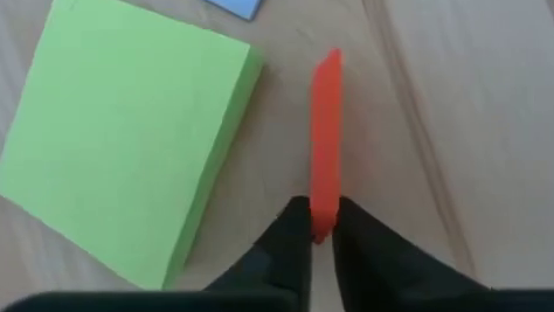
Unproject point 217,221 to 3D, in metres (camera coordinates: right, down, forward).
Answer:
(-0.019, 0.021, 0.122)

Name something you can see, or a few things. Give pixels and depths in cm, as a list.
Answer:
- orange block (325, 140): 10.1 cm

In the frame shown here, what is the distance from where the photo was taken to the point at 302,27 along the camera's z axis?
0.116 meters

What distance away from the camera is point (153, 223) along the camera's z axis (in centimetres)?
10.7

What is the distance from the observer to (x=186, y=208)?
0.106m

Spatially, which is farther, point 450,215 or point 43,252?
point 43,252

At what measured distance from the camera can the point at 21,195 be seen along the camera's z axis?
0.125 metres

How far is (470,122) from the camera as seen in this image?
10.7cm

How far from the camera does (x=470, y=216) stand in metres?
0.107

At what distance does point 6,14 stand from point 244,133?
9.9cm

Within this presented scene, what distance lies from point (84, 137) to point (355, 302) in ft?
0.300

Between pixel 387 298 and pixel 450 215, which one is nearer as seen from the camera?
pixel 387 298

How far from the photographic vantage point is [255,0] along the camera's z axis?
11.5 centimetres

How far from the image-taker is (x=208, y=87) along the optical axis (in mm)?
103

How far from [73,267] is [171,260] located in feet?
0.158

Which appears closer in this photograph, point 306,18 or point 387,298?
point 387,298

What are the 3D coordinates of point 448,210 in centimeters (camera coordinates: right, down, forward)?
(5.0, 1.6, 10.9)

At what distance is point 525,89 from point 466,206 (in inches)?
1.45
